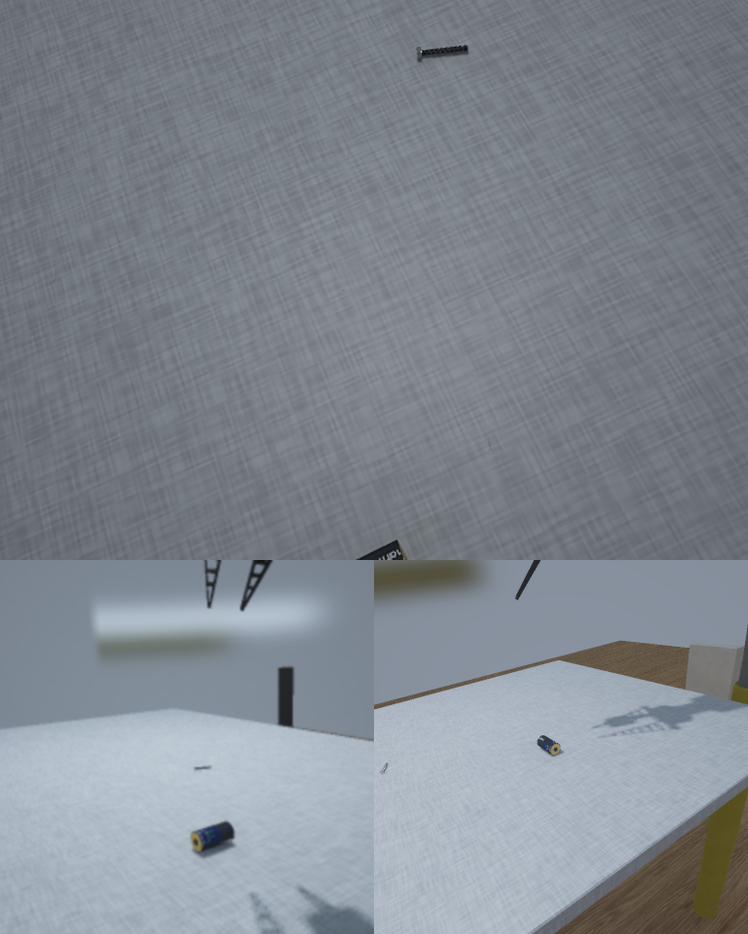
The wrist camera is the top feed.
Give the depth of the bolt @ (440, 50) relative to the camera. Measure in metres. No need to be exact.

0.47

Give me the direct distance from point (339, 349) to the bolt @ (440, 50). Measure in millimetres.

223

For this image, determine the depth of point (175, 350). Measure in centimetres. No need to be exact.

42

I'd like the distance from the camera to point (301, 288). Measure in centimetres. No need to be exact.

42

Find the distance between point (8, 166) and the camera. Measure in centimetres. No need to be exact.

48

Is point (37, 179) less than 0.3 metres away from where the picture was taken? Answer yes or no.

No.

